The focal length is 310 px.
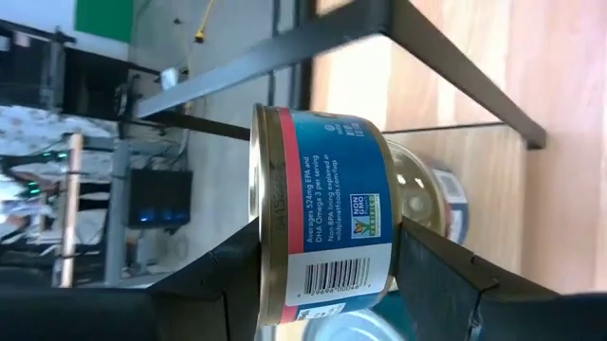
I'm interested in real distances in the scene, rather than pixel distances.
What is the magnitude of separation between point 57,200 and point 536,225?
3.274 metres

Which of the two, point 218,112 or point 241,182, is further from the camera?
point 218,112

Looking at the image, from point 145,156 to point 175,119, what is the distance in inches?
117.01

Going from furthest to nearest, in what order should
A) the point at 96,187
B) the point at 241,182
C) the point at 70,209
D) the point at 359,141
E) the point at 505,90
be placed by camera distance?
the point at 96,187 → the point at 70,209 → the point at 241,182 → the point at 505,90 → the point at 359,141

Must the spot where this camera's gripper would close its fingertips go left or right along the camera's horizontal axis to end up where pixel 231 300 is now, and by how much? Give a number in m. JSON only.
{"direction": "left", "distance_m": 0.025}

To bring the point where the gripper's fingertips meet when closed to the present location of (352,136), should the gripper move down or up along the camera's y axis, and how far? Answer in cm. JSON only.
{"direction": "up", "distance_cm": 3.1}

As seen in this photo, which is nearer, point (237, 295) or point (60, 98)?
point (237, 295)

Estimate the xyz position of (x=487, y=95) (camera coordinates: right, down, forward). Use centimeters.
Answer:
(6.6, -2.9, 11.2)

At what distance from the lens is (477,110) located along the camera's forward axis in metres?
0.214

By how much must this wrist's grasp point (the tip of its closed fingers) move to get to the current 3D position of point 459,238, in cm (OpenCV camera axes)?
(6.7, 1.4, 4.4)

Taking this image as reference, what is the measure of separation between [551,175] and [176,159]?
303.3 cm

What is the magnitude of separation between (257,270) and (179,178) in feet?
9.057

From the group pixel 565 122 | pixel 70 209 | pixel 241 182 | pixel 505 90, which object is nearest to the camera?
pixel 565 122

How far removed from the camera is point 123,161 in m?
2.626

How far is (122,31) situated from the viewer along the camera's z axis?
173.20 inches

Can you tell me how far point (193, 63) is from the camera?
113.53 inches

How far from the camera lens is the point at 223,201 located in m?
2.266

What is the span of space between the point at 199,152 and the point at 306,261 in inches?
106.27

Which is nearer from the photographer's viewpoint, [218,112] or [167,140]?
[218,112]

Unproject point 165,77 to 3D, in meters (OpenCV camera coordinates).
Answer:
(-1.463, -1.000, 3.175)

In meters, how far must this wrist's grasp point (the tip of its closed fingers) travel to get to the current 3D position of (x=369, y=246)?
0.023

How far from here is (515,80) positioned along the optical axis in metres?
0.198

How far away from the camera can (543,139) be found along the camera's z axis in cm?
17.9

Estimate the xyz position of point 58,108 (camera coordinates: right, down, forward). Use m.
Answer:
(-1.989, -0.521, 2.437)

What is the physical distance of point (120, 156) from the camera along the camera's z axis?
2.638m

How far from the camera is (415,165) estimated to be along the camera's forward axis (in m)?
0.154

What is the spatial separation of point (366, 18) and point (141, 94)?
13.397 feet
